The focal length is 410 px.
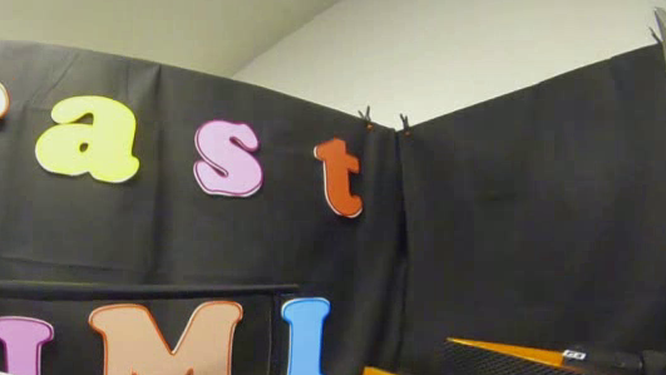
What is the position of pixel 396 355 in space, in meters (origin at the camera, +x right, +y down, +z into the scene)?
(0.188, 0.435, 0.898)

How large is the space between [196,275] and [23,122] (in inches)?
20.92

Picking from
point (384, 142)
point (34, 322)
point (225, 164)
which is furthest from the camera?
point (384, 142)

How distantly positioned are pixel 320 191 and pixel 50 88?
0.74 meters

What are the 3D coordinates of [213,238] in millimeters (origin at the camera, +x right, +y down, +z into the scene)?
(-258, 127, 837)

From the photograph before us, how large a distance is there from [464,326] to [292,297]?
0.47 metres

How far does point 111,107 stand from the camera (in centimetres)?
78.5

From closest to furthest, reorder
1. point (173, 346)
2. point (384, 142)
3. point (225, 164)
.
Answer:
point (173, 346) < point (225, 164) < point (384, 142)

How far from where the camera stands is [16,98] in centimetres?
64.8

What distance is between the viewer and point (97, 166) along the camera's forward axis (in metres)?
0.71

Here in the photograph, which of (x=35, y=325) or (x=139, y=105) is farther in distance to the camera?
(x=139, y=105)

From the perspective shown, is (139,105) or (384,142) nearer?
(139,105)

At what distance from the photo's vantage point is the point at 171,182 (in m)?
0.82

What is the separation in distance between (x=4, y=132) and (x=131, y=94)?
32.2 cm

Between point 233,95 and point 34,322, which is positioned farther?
point 233,95

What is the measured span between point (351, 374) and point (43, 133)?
36.25 inches

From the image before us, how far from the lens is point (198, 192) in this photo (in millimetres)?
860

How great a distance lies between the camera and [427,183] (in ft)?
3.94

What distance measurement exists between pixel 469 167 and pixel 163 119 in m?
0.92

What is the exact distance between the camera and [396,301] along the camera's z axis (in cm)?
99.1

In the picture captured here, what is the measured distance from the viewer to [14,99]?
64.2cm

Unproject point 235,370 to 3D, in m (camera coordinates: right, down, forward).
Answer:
(-0.179, 0.437, 0.750)

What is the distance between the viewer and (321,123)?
1.23 meters
